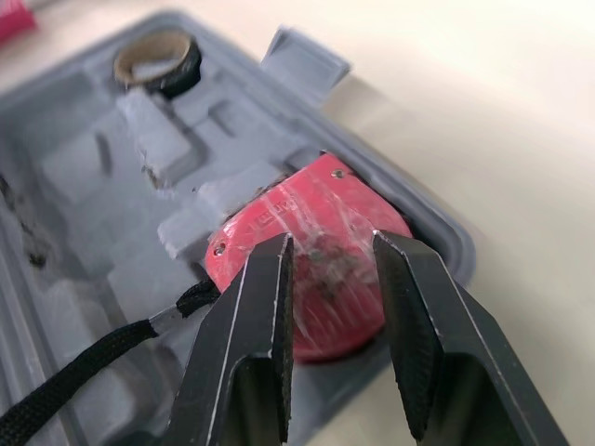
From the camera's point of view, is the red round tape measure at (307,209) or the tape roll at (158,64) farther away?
The tape roll
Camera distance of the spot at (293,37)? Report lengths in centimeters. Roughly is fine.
About 16 cm
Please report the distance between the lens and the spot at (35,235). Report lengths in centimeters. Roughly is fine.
About 13 cm
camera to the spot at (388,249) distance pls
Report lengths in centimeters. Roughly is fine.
About 9 cm
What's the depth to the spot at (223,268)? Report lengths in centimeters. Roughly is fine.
About 11 cm
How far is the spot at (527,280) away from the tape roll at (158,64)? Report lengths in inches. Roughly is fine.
About 7 in
